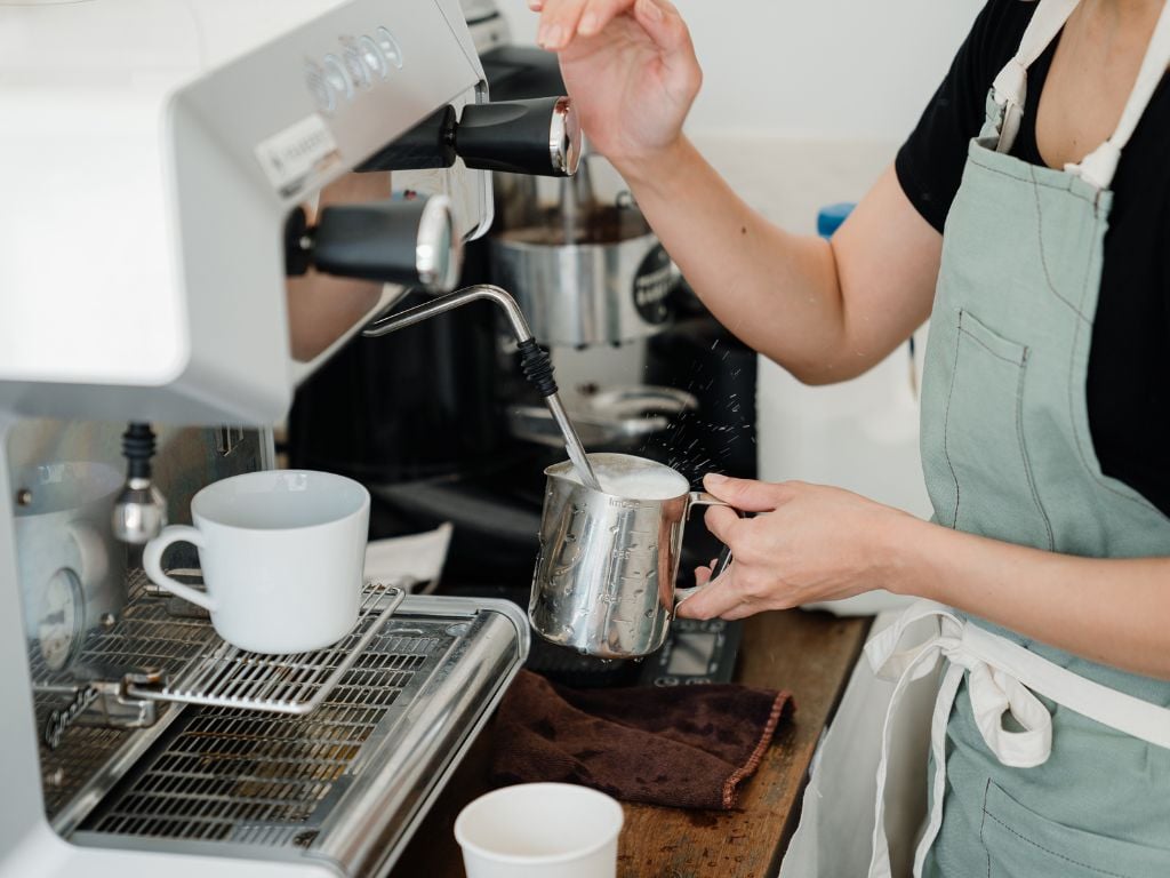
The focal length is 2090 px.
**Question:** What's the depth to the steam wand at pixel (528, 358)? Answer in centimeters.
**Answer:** 119 centimeters

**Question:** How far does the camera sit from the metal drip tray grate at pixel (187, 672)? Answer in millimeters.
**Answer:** 1171 millimeters

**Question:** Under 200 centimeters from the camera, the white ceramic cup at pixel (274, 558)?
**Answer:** yes

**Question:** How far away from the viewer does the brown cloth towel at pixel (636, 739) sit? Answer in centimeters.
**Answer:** 139 centimeters

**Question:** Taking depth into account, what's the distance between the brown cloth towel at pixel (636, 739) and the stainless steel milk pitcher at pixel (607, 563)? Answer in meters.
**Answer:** 0.22 meters

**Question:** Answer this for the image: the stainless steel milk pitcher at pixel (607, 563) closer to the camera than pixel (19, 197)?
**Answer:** no

